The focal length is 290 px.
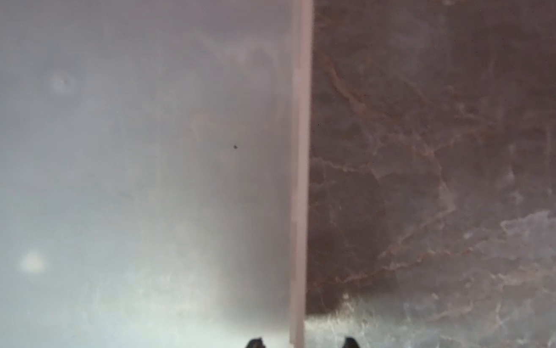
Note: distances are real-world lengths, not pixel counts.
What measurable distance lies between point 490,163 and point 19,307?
0.637 feet

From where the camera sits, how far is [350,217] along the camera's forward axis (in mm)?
113

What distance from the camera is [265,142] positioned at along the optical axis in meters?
0.110

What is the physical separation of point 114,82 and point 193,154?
35 millimetres

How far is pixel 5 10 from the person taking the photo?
4.26 inches

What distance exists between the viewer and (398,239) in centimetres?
11.3

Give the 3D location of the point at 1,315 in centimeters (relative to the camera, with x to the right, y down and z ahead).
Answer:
(-10.8, 5.2, 11.7)

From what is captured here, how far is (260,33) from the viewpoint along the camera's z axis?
4.22 inches

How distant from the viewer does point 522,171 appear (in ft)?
0.356

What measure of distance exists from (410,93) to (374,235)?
54mm

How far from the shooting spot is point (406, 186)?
4.37 inches

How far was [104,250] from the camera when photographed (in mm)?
114

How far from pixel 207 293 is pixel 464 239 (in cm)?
10.8

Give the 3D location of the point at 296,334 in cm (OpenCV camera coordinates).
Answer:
(0.8, 6.4, 11.7)

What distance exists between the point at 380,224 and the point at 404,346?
53mm

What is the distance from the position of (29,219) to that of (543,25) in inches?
8.12

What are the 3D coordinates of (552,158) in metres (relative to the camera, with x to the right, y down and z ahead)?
(0.112, -0.006, 0.108)

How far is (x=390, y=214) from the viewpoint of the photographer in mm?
112
